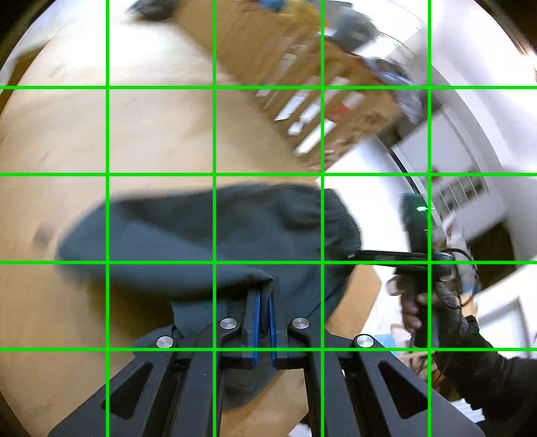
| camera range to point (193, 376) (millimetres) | 48 |
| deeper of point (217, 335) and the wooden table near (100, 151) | wooden table near (100, 151) |
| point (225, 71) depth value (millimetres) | 538 |
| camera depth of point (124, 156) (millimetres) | 249 |
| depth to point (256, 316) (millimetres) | 84 |
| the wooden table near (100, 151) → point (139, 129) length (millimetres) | 87 |
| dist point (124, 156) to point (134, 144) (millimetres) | 31 |
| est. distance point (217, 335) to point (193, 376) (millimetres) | 22 |
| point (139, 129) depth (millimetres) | 283 |
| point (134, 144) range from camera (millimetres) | 266 |
